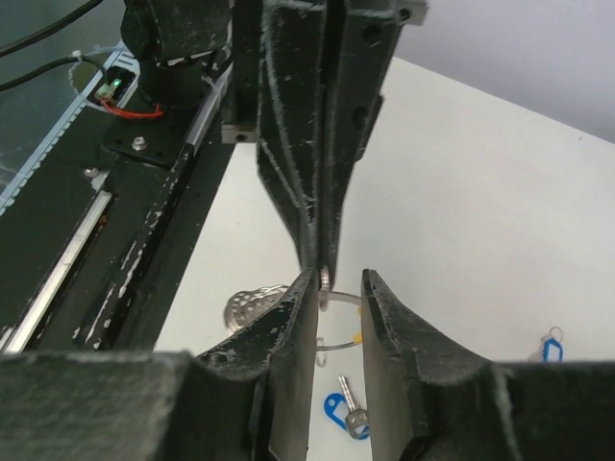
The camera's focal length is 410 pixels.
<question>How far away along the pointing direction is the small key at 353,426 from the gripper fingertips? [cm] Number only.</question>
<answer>1.1</answer>
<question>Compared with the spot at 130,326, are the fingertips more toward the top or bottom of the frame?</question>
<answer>top</answer>
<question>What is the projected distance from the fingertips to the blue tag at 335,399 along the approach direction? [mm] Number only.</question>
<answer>33</answer>
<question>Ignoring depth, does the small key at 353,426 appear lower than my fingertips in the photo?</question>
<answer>yes</answer>
